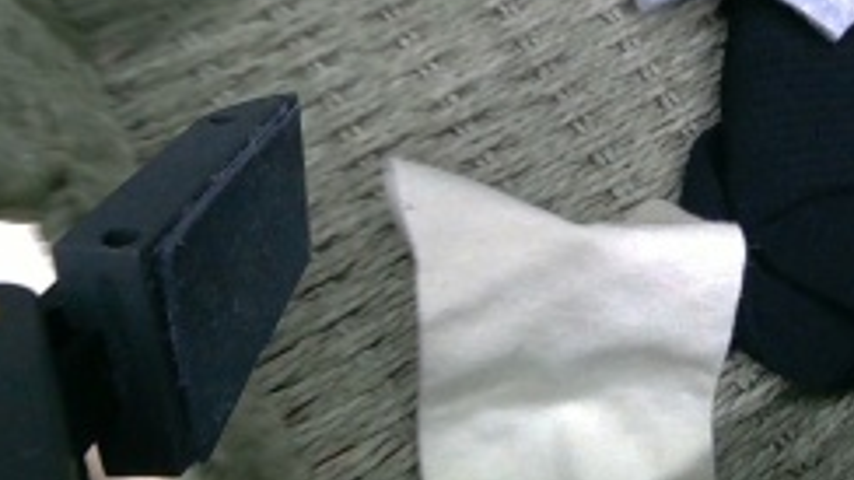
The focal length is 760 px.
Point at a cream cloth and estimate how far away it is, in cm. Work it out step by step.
Position in the image: (572, 387)
Edge pixels: (421, 359), (722, 359)
Span in pixels = 722 − 421 = 301 px
Real span ≈ 7.4 cm
Distance = focal length × real span / span in pixels = 760 × 7.4 / 301 = 18.7 cm
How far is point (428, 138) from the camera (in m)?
0.210
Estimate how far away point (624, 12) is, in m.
0.222
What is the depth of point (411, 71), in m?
0.213
